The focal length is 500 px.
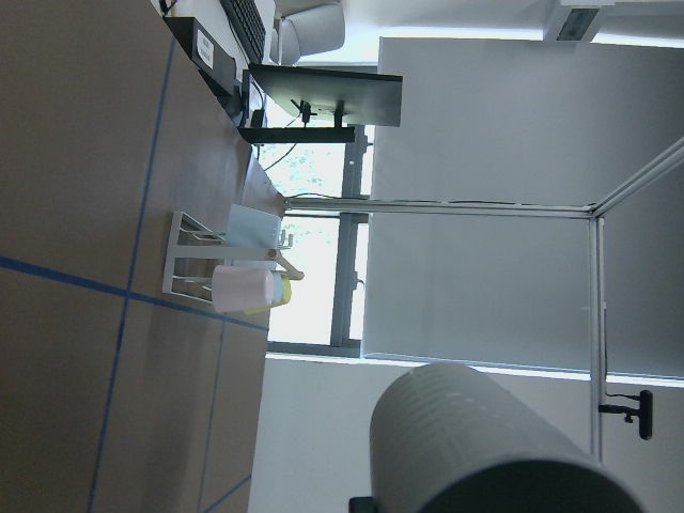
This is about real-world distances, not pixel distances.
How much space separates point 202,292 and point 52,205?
425mm

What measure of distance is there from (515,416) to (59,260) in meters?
0.483

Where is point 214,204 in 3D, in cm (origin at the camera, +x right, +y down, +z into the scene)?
(-24.7, -10.5, 95.6)

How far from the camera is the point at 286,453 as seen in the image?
2.411m

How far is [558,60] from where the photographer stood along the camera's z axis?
2.715 meters

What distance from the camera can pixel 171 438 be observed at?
2.717ft

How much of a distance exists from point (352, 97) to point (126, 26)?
0.584 m

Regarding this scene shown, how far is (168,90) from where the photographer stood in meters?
0.746

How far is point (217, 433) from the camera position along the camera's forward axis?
1059mm

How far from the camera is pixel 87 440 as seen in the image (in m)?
0.593

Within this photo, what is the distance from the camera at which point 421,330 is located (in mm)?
2556

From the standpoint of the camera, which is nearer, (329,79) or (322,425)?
(329,79)

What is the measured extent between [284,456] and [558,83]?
7.936 feet

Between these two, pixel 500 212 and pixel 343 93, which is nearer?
pixel 343 93

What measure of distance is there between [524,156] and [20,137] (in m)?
2.579

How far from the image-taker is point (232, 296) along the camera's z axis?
0.751 metres

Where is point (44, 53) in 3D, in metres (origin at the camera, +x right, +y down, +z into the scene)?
(-0.294, -0.203, 0.488)

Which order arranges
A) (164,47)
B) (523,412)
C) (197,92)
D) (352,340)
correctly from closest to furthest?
(523,412) < (164,47) < (197,92) < (352,340)

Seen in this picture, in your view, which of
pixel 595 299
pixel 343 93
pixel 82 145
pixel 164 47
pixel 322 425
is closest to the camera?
pixel 82 145

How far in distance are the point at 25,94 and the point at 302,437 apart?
2206 mm

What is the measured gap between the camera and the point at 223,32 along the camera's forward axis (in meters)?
1.219

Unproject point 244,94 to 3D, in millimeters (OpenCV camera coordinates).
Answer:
(-245, -412, 1241)

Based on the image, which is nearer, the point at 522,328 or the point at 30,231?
the point at 30,231
